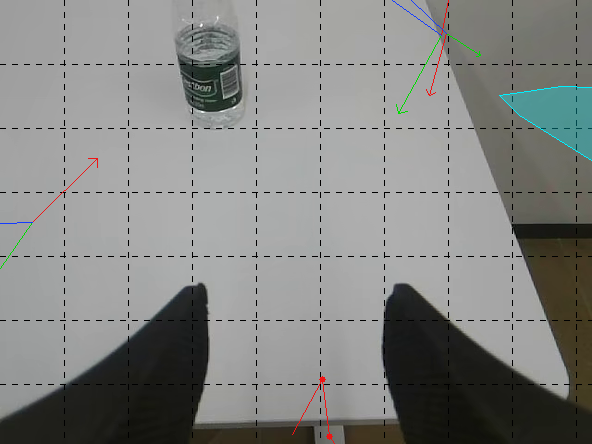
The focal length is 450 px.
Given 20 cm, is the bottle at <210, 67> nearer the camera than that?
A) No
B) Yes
A) No
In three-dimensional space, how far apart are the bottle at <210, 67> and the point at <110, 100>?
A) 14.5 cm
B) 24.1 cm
A) 14.5 cm
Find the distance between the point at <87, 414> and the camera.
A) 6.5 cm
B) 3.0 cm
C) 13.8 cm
A) 6.5 cm
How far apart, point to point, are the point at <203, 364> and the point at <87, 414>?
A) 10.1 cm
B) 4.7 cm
B) 4.7 cm
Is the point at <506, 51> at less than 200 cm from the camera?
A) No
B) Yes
B) Yes
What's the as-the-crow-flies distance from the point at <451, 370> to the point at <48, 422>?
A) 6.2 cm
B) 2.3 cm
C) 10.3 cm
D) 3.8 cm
A) 6.2 cm
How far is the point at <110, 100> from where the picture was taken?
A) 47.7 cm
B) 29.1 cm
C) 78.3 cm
A) 47.7 cm
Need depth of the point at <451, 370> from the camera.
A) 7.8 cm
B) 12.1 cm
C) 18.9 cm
A) 7.8 cm
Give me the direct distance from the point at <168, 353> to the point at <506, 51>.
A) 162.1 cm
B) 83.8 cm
B) 83.8 cm
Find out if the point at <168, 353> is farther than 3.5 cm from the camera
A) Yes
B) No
A) Yes
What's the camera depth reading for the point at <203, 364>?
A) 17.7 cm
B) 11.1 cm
B) 11.1 cm
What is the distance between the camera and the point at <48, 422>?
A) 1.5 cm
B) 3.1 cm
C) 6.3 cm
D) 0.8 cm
C) 6.3 cm
